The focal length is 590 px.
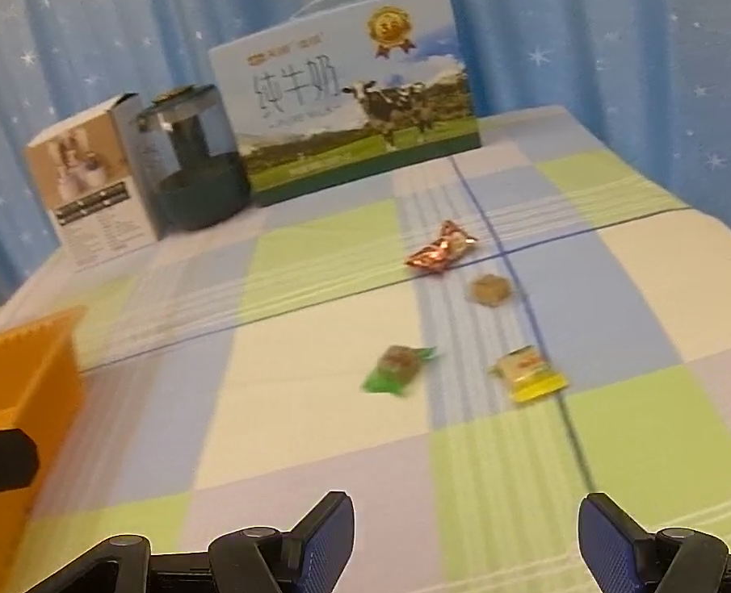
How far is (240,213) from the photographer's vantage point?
73.0 centimetres

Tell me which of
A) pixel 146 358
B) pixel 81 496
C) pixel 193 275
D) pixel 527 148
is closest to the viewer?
pixel 81 496

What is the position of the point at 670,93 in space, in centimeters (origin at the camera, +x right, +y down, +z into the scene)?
(42.8, -30.9, 76.5)

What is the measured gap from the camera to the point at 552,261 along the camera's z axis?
43.1cm

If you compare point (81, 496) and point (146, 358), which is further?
point (146, 358)

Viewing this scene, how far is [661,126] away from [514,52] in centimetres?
24.3

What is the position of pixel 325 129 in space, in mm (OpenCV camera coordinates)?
(-49, -192, 679)

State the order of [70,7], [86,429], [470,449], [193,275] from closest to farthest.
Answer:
[470,449]
[86,429]
[193,275]
[70,7]

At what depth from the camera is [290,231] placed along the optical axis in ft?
2.056

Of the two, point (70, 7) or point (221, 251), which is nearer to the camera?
point (221, 251)

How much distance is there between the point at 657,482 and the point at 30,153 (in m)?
0.759

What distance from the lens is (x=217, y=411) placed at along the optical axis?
0.398 meters

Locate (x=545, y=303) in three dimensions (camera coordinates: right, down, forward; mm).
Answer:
(120, 4, 393)

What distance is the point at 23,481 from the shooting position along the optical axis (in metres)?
0.171

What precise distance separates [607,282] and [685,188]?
56.8cm

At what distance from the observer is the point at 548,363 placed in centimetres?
32.6

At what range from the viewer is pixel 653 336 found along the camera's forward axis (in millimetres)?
331

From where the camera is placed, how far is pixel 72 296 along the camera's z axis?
2.241 ft

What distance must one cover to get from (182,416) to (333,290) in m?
0.158

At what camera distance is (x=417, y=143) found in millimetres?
686

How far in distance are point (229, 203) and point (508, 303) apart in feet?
1.394

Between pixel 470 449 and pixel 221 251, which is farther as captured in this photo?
pixel 221 251

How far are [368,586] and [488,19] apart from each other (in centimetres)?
74.8
